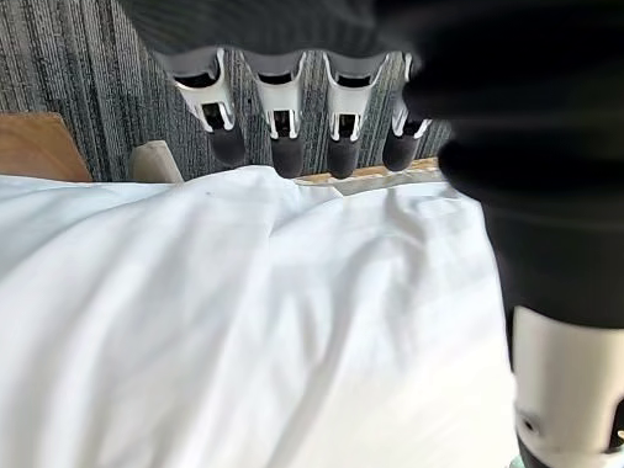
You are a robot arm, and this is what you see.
A string stretched from point column 62, row 297 to point column 578, row 324 would measure 22.8 centimeters.
The straight-line distance between point column 400, row 339 and point column 375, row 253 is 7.7 centimeters.
From where the picture was taken, point column 336, row 313 is about 26.8 centimeters away.
The 3D distance between point column 131, row 8 and point column 336, row 313 comes to 22.3 centimeters.
